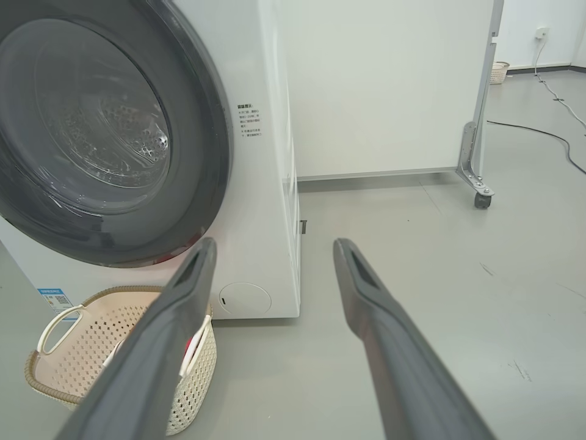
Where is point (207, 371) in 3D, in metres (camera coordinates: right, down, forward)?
(-0.139, 0.247, 0.478)

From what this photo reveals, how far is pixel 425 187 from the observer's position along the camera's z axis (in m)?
1.070

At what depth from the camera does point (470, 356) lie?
54.2 centimetres

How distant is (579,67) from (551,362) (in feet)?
9.102

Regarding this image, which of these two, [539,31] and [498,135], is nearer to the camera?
[498,135]

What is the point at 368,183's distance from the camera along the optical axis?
3.711 feet

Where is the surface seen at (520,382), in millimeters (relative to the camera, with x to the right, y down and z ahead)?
(356, 256, 499)

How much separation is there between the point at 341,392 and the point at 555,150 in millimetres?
1290

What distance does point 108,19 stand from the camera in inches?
12.18

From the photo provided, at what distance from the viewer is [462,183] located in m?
1.078

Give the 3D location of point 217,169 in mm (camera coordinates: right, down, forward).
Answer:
(-97, -64, 376)

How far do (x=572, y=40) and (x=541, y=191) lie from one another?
2221 millimetres

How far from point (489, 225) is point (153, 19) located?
902mm

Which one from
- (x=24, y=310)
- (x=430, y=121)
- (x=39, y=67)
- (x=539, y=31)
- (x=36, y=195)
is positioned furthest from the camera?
(x=539, y=31)

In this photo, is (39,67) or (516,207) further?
(516,207)

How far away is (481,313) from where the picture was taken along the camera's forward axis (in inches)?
24.36

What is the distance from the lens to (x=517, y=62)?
7.862 feet

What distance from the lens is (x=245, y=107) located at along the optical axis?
0.373 metres

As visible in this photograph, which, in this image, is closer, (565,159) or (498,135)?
(565,159)

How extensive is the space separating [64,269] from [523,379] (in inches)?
32.22

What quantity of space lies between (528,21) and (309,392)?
116.16 inches

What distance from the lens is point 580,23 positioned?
7.338 ft

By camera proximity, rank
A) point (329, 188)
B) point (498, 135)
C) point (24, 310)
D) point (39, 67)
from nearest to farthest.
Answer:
point (39, 67), point (24, 310), point (329, 188), point (498, 135)
